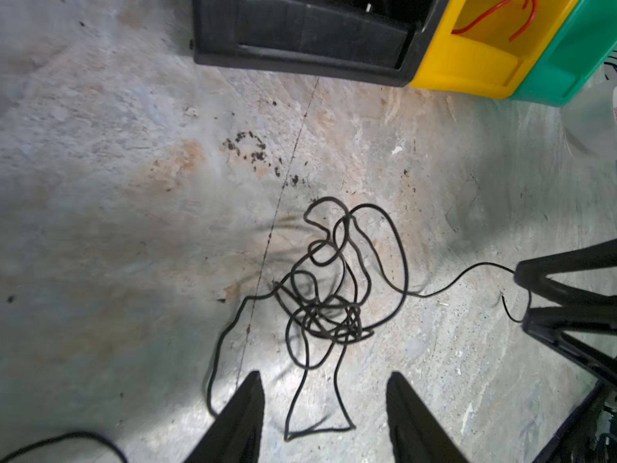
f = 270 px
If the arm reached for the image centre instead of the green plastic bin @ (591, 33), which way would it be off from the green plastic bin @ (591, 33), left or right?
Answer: left
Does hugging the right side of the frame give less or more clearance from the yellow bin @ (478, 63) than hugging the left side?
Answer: less
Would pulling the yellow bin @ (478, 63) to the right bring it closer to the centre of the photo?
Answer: no
